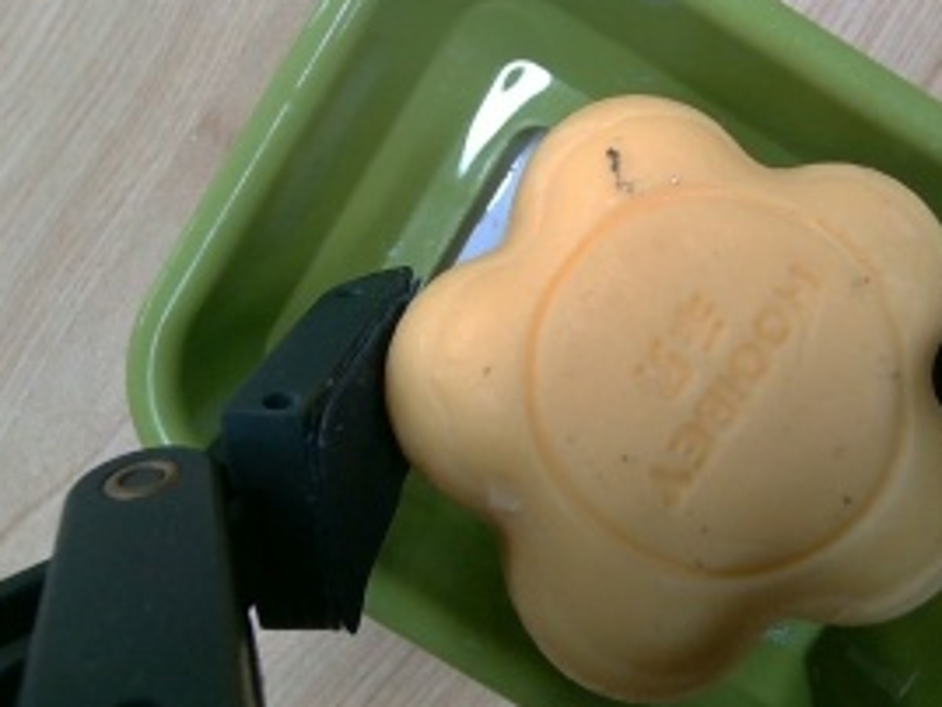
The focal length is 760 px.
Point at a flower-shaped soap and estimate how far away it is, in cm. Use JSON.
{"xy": [663, 397], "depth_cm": 6.7}
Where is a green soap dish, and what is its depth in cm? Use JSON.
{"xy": [520, 5], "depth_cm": 10.7}
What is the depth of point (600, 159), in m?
0.07
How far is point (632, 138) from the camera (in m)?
0.07
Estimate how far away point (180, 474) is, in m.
0.07
